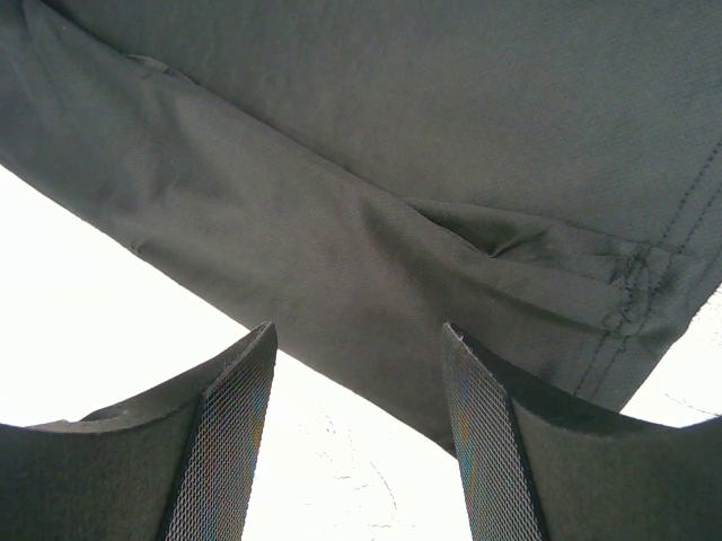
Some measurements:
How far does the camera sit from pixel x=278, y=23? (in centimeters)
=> around 20 centimeters
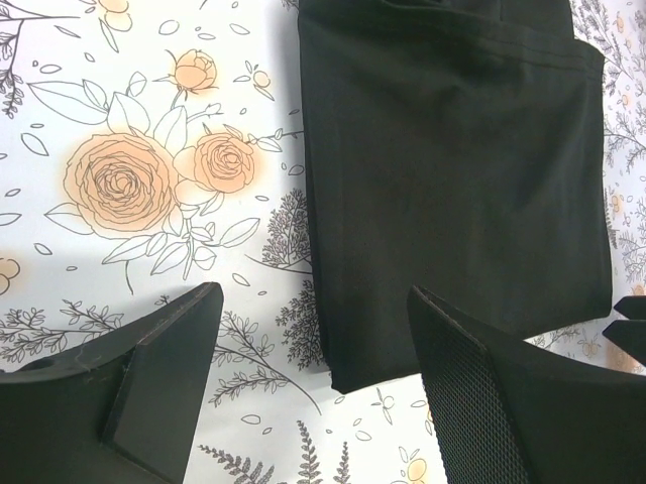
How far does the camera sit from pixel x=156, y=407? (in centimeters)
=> around 9 centimeters
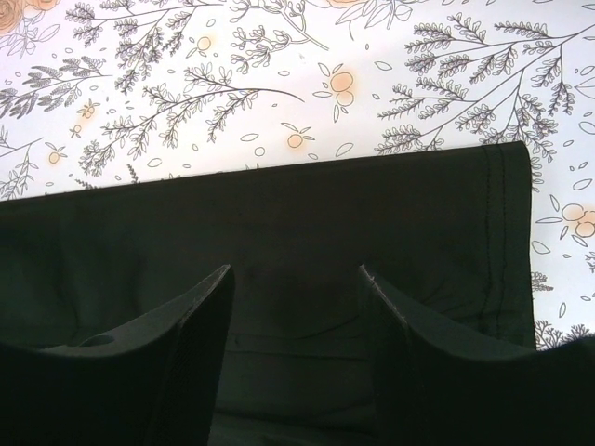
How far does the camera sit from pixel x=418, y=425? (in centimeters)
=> around 8 centimeters
